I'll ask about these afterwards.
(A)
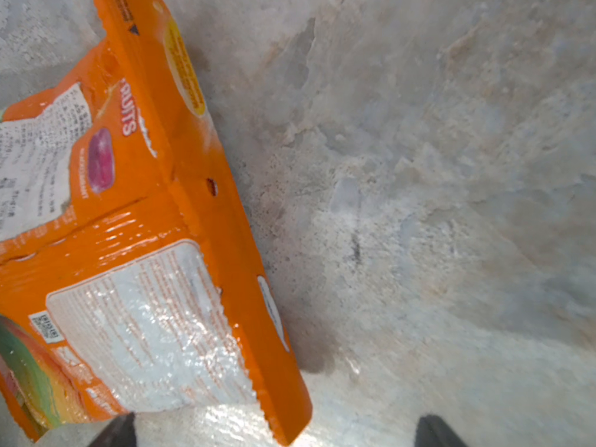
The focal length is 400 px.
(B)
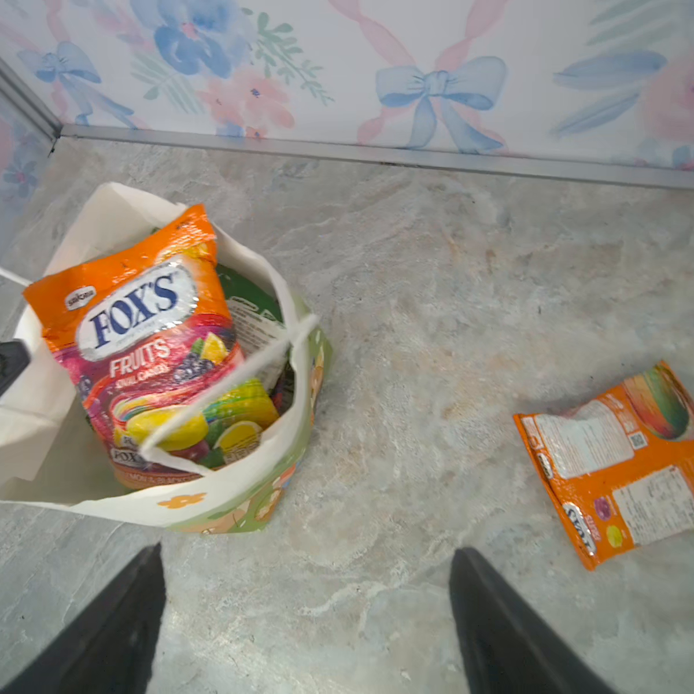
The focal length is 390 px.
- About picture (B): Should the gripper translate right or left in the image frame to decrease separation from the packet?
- Right
